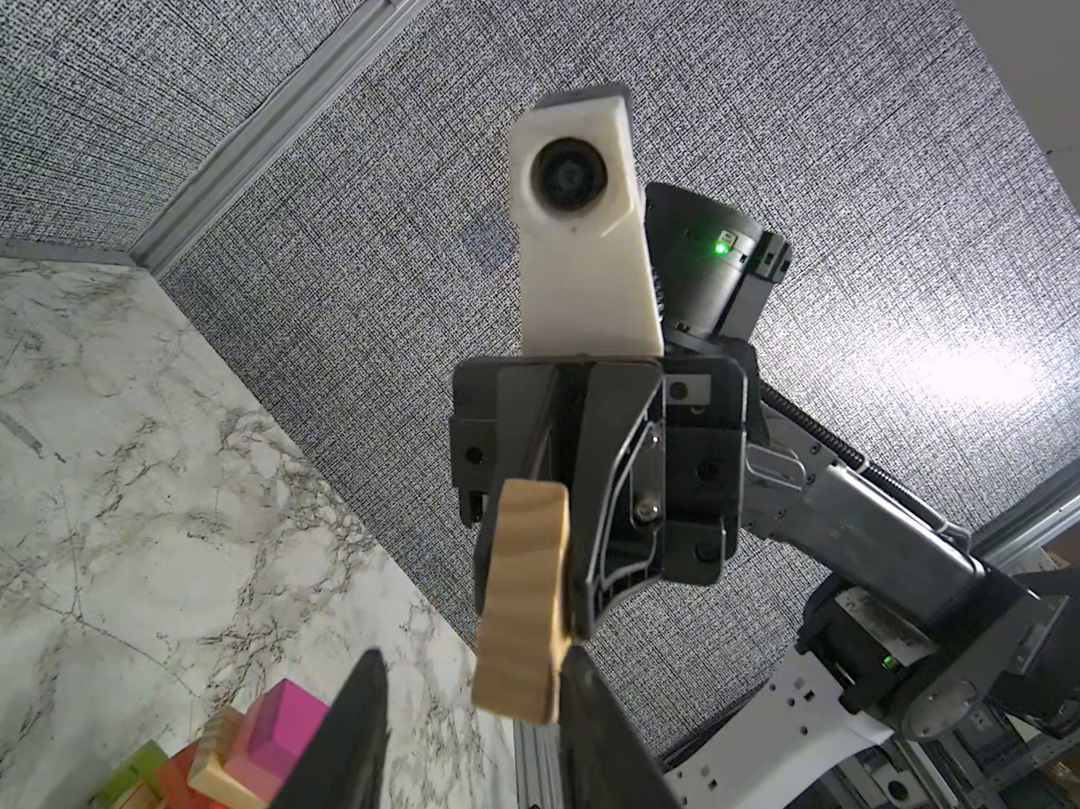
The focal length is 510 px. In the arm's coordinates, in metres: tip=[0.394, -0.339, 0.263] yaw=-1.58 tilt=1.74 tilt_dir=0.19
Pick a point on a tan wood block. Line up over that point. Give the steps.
Tan wood block: at (524, 642)
Going straight down, the gripper lands at: (468, 677)
Gap right in the image ≈ 0.001 m
Gap up in the image ≈ -0.001 m
Image right, in the arm's axes = (cos(yaw), sin(yaw)) = (cos(-1.58), sin(-1.58)) = (-0.009, -1.000)
Image up, in the arm's axes = (-sin(yaw), cos(yaw)) = (1.000, -0.009)
Move = gap right × image right + gap up × image up = 0.001 × (-0.009, -1.000) + (-0.001) × (1.000, -0.009) = (-0.001, -0.001) m
Target = tip + move = (0.394, -0.339) + (-0.001, -0.001) = (0.393, -0.340) m
Distance to move = √((-0.001)² + (-0.001)²) = 0.001 m
Already lined up (within 0.02 m)? 0.001 < 0.02, so yes
